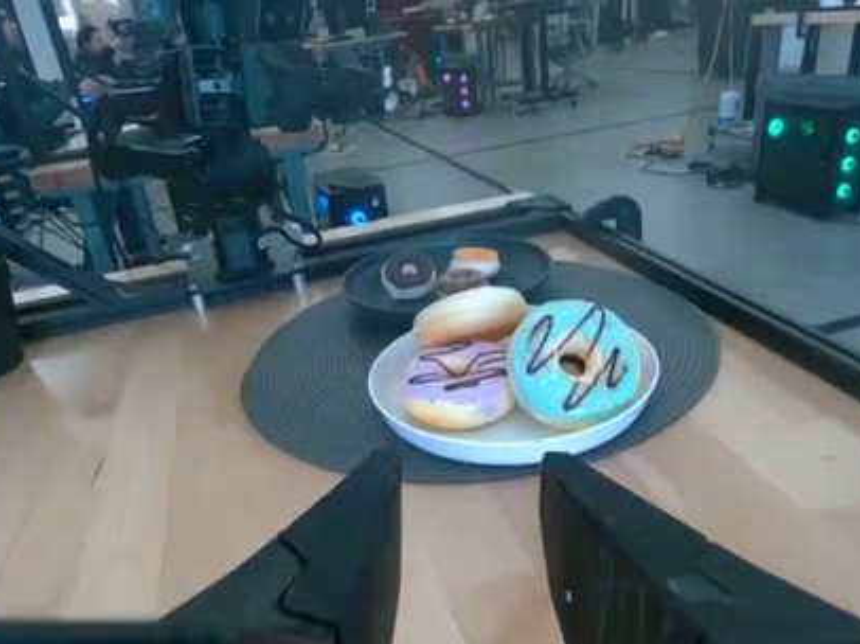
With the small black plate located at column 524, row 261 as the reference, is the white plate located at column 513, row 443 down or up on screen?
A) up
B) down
B
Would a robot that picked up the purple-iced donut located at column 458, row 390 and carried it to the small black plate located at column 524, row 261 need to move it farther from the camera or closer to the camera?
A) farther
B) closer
A
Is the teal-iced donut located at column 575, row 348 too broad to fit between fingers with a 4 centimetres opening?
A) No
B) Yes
B
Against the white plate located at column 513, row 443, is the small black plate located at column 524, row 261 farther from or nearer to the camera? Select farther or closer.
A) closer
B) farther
B
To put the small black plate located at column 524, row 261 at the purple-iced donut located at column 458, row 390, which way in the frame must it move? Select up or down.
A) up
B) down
B
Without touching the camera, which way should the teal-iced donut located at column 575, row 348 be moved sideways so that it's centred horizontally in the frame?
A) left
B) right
A
